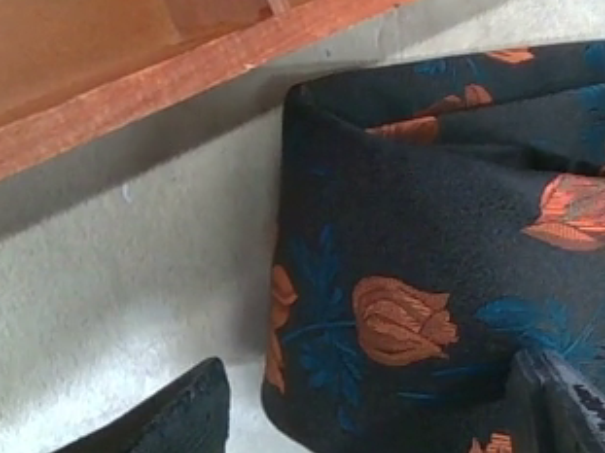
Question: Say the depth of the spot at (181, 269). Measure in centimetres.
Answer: 19.4 centimetres

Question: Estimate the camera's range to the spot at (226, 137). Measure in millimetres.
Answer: 196 millimetres

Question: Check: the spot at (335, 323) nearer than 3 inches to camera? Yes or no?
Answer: no

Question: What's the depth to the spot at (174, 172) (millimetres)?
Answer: 191 millimetres

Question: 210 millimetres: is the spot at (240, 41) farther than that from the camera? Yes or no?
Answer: no

